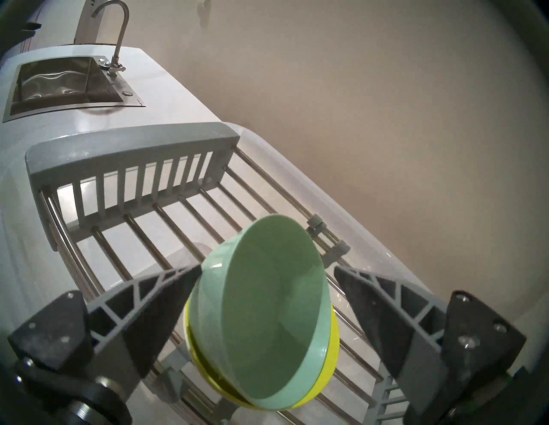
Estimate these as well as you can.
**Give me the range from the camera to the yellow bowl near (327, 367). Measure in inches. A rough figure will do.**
5

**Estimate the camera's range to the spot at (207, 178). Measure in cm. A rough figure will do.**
28

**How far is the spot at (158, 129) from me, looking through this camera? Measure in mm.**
187

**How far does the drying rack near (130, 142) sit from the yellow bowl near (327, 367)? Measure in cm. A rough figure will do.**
23

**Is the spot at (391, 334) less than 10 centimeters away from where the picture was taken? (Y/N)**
Y

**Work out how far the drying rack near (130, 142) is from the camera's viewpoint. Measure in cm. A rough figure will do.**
16

